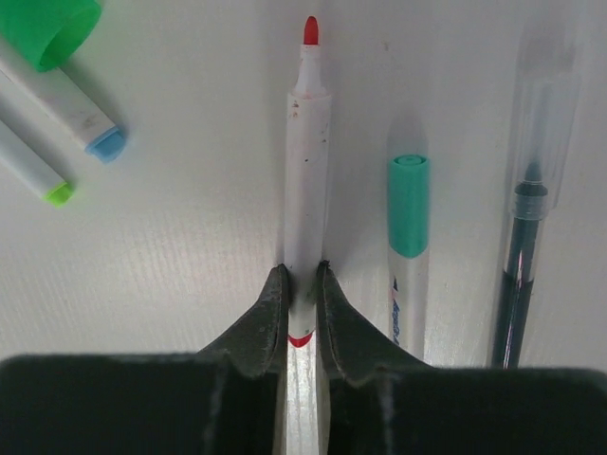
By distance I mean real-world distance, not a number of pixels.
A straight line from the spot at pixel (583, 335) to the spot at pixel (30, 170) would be 20.5cm long.
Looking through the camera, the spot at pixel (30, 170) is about 13.8cm away.
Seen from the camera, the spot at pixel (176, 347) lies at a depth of 17.9cm.
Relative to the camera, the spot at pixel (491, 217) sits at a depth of 13.1cm.
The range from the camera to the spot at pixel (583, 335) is 14.9cm.
